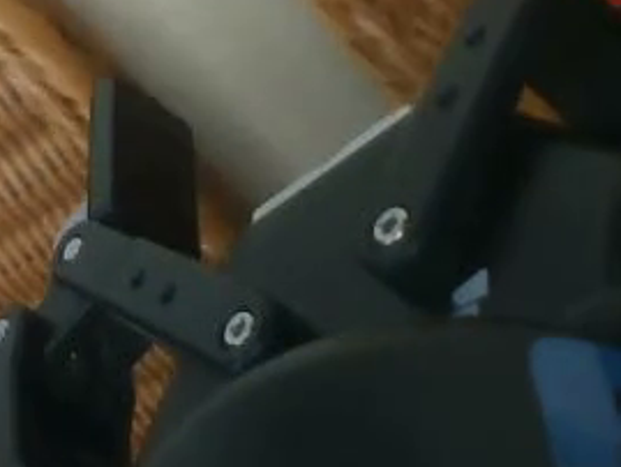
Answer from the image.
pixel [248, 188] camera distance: 43.4 cm.
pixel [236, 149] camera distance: 42.5 cm.
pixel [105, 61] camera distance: 40.7 cm.
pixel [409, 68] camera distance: 32.3 cm.
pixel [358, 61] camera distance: 32.3 cm.
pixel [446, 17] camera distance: 33.5 cm.
